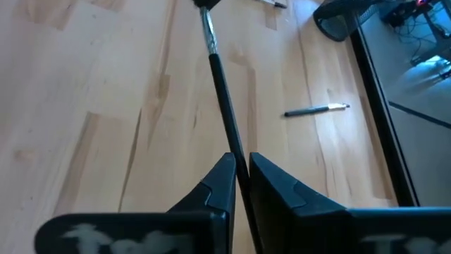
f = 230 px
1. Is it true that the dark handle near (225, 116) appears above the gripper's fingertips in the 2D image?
Yes.
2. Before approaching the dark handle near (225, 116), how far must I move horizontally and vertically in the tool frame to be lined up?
Move the gripper 0.4 in to the left and 0.8 in up.
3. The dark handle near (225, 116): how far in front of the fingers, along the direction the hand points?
0.5 in more.
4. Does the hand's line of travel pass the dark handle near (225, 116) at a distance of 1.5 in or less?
Yes.
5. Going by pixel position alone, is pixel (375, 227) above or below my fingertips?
Pixel (375, 227) appears below the fingertips in the picture.
